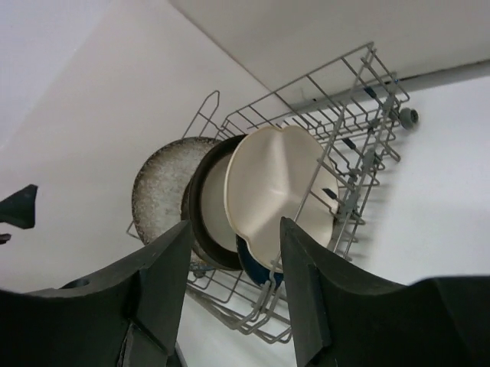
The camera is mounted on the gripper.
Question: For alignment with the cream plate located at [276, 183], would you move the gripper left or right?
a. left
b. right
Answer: b. right

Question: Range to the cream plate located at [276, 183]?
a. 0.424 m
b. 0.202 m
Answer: a. 0.424 m

